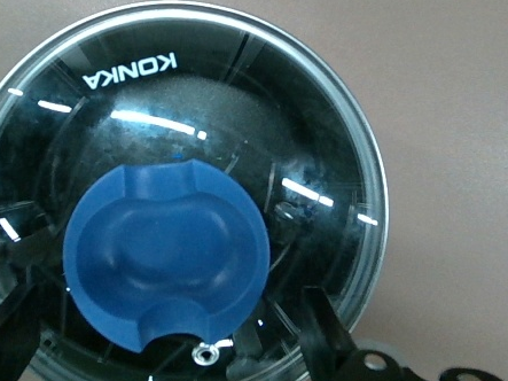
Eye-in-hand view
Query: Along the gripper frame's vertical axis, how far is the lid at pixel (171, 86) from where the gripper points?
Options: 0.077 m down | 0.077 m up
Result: 0.077 m up
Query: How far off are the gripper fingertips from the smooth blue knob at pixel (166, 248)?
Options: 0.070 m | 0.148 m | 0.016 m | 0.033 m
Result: 0.033 m
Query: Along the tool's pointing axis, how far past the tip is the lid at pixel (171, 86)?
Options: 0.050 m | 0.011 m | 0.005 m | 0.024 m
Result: 0.024 m
